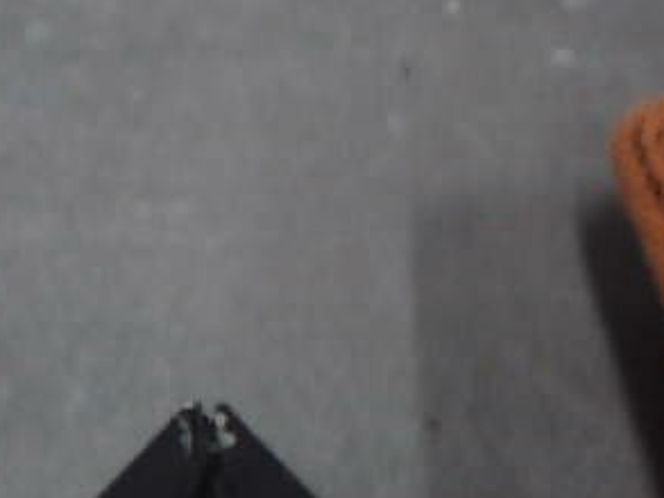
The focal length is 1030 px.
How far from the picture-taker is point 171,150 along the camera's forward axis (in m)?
0.465

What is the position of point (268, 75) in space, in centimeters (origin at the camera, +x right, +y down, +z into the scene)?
(-3.2, -8.8, 52.2)

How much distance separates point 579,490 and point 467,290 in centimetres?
9.3

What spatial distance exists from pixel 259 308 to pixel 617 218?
0.146 meters

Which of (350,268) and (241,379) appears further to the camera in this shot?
(350,268)

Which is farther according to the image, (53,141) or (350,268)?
(53,141)

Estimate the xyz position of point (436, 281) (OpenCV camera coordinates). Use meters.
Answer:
(0.038, 0.012, 0.385)

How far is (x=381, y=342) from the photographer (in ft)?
1.172

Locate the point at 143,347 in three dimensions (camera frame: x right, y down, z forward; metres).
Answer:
(-0.066, 0.035, 0.357)

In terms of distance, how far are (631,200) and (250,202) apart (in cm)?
16.4

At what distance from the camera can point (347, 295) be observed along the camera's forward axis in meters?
0.379

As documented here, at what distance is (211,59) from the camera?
1.769 ft

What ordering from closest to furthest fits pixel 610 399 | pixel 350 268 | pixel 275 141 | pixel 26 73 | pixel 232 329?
1. pixel 610 399
2. pixel 232 329
3. pixel 350 268
4. pixel 275 141
5. pixel 26 73

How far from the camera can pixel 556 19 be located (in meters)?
0.562

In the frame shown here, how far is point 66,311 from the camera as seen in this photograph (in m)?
0.372

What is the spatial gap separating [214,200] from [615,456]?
19.3cm

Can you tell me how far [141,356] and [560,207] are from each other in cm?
17.8

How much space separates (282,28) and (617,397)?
30.9 centimetres

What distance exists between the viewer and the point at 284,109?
0.492m

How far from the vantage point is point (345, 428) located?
1.067ft

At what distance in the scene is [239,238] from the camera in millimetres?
408

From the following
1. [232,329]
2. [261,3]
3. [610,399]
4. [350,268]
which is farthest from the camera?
[261,3]
